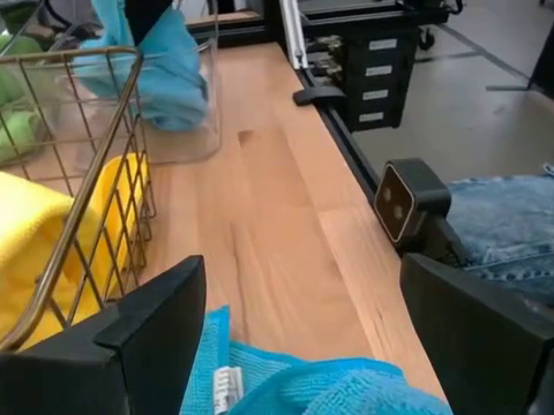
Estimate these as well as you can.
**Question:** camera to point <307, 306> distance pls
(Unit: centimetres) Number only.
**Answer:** 23.7

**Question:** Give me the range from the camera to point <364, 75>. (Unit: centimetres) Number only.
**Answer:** 63.5

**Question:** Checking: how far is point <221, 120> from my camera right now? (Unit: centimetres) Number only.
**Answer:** 41.2

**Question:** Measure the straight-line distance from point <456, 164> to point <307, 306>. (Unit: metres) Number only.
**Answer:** 1.609

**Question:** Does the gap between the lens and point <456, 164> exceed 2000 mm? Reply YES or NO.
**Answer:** NO

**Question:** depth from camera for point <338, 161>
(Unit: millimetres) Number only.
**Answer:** 346

